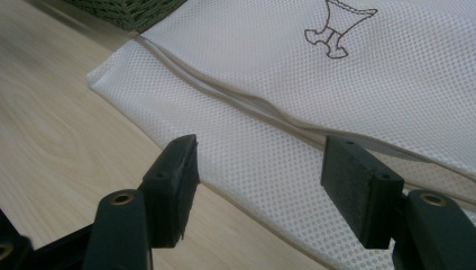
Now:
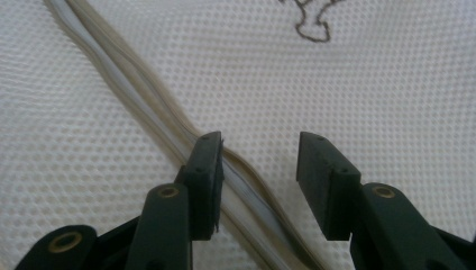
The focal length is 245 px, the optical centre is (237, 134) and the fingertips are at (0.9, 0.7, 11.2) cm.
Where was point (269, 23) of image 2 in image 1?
[312, 57]
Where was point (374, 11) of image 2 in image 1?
[367, 31]
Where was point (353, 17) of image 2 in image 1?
[356, 38]
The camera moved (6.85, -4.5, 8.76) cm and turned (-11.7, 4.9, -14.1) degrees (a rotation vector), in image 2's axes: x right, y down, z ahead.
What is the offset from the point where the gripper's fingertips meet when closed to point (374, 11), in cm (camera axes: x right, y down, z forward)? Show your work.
Same point in image 1: (367, 31)
Lens distortion: small
With the camera's turn undone = (367, 31) rotated by (11.7, -4.9, 14.1) degrees = (381, 9)
Shift in x = 381 - 374 = 7 px, too small to triangulate
Estimated depth ≈ 17.0 cm
Right of the camera = (x - centre x) · depth / focal length = (374 - 237) · 17.0 / 245 = 9.5 cm
Down from the camera = (y - centre y) · depth / focal length = (11 - 134) · 17.0 / 245 = -8.5 cm
From the fingertips = (right, down, depth) - fingertips = (9.5, -8.5, 17.0) - (0.9, 0.7, 11.2) = (8.6, -9.2, 5.8) cm
Would closing now pinch that exact spot? no
